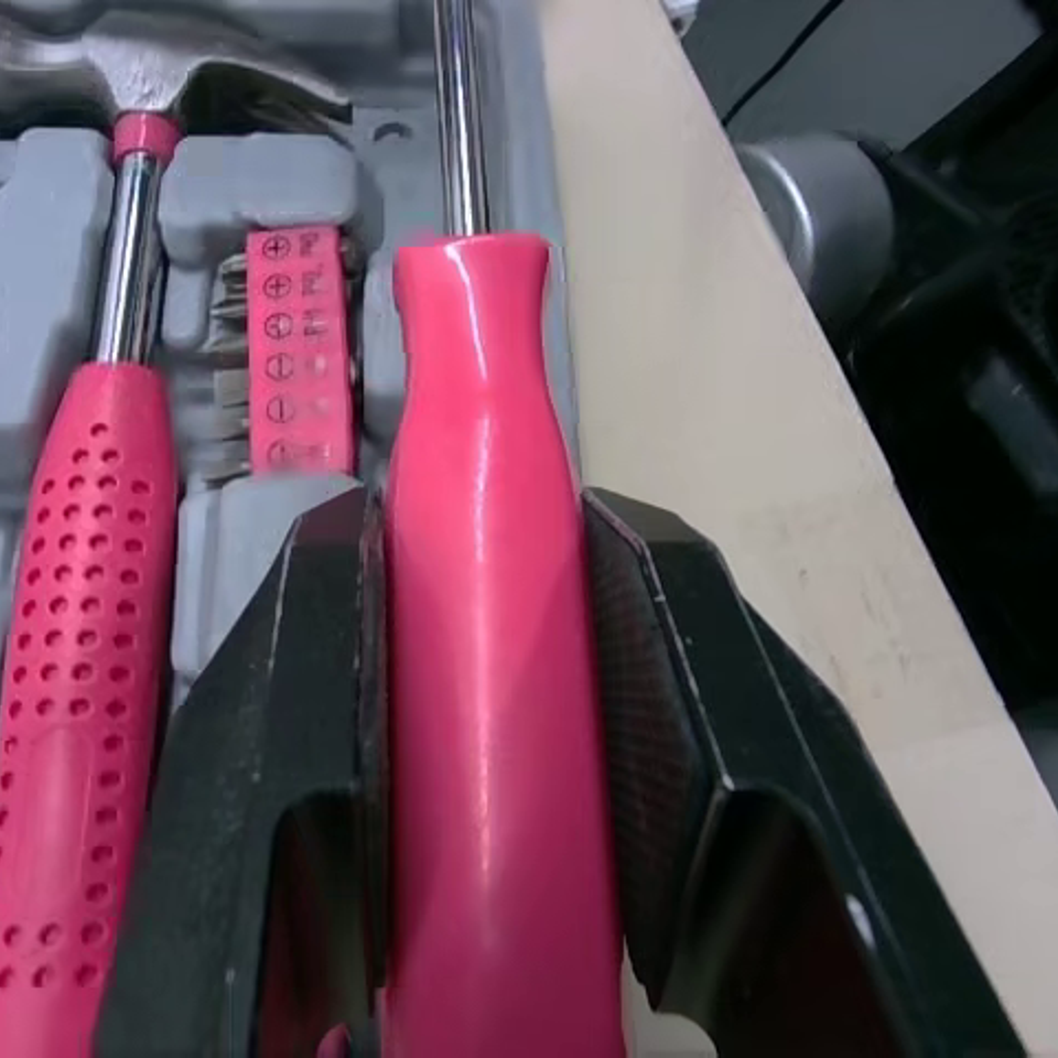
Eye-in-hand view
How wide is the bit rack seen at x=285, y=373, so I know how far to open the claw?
Approximately 0.6 in.

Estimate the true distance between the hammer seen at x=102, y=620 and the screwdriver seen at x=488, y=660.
Approximately 2.4 in.

